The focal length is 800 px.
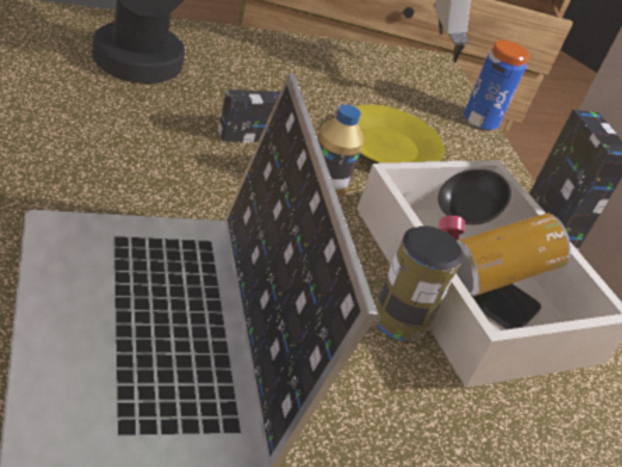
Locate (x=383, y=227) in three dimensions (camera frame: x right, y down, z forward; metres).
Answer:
(0.091, -0.007, 1.005)

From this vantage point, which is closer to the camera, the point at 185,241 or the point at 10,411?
the point at 10,411

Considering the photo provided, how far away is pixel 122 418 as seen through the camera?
71.8 centimetres

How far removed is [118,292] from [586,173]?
1.946ft

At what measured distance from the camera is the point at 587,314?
95.6 centimetres

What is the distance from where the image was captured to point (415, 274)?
831 millimetres

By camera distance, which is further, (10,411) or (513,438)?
(513,438)

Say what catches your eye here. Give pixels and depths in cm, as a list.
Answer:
- bowl (475,195): 103.8 cm
- laptop (184,328): 81.5 cm
- box (245,114): 108.8 cm
- can (513,253): 89.8 cm

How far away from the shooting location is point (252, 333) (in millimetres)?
807

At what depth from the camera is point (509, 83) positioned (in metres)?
1.25

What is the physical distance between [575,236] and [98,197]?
2.021 feet

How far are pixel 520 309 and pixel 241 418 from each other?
0.40 metres

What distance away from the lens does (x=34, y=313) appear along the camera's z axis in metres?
0.78

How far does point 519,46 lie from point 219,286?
67.7 cm

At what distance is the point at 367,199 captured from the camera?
1.04 m

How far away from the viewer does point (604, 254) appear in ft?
5.19

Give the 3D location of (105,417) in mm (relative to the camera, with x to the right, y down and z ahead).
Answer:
(-184, 164, 714)

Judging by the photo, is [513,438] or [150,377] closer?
[150,377]
